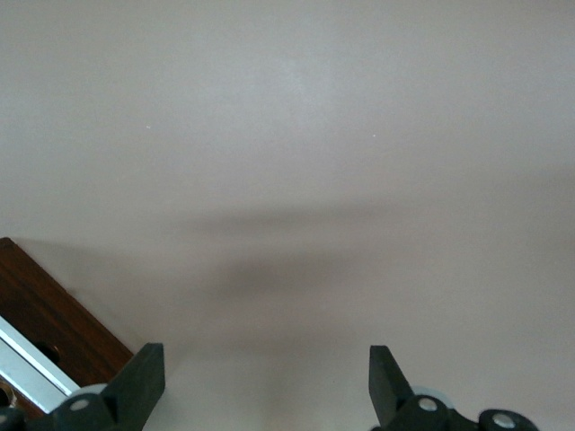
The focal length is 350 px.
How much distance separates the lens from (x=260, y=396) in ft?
2.059

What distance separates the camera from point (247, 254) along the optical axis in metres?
0.560

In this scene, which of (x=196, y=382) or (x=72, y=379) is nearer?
(x=72, y=379)

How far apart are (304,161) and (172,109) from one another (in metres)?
0.206

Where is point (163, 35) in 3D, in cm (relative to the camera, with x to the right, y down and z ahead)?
(-17.5, -25.6, 47.9)

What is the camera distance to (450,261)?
56.8 centimetres

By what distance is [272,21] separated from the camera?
0.476 metres

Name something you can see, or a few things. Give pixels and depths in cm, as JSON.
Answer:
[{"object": "white bar handle", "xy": [28, 363], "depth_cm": 41.7}]

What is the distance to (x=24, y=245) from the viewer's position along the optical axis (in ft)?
1.810

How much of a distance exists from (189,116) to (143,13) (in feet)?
0.475

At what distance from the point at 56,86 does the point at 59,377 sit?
395 mm

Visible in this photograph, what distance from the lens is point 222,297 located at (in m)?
0.578

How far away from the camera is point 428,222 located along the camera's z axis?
1.806 ft

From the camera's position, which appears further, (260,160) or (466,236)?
(466,236)

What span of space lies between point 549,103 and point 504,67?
0.290ft

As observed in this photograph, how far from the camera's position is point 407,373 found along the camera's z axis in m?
0.619

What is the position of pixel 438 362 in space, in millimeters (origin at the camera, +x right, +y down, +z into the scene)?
(264, 252, 615)

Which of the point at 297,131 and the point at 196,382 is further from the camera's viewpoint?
the point at 196,382
